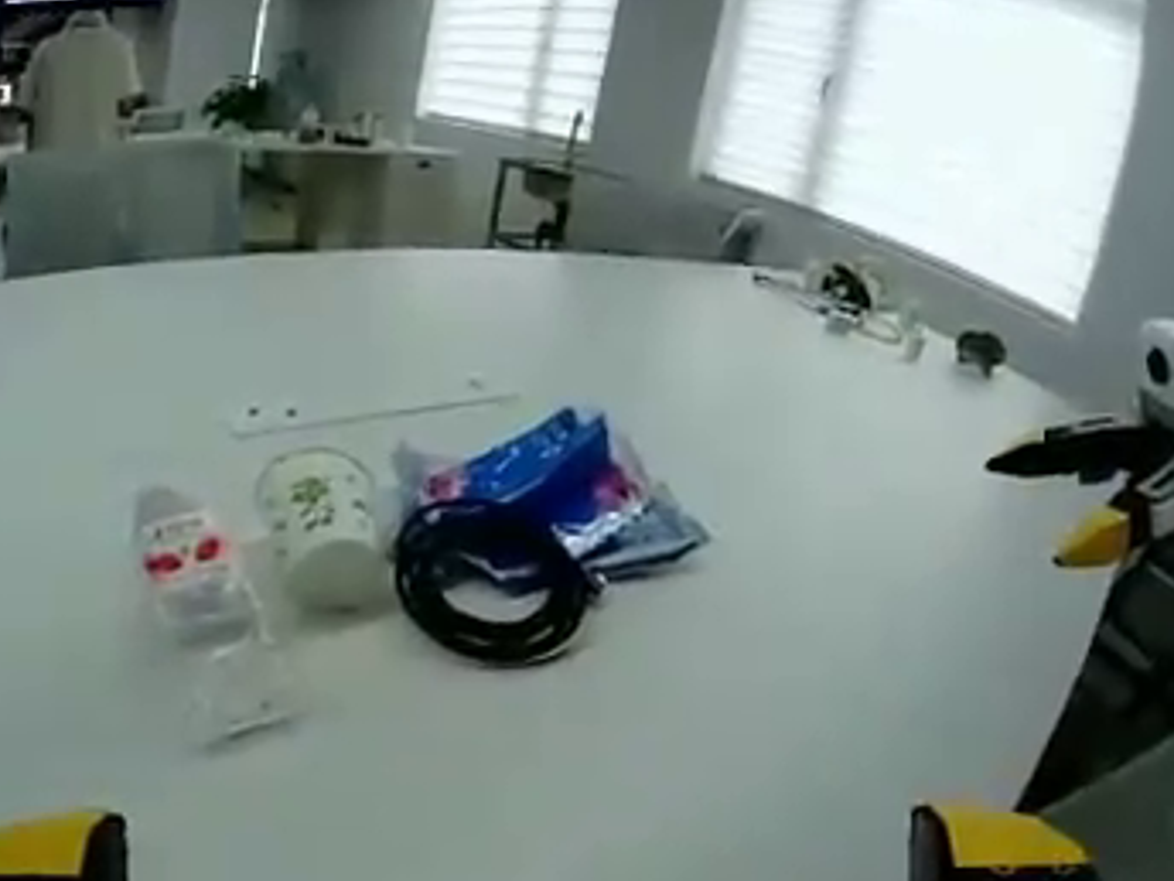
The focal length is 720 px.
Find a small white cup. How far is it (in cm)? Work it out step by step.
Pixel: (312, 493)
Endpoints: (274, 538), (372, 522)
Span in the image = sqrt((372 - 274)^2 + (538 - 522)^2) = 99 px
Actual span ≈ 5.6 cm
Distance from the camera = focal length * actual span / span in the image = 720 * 5.6 / 99 = 40.7 cm
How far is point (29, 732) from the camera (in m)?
0.276
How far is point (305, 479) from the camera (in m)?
0.406
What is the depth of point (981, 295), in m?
1.991
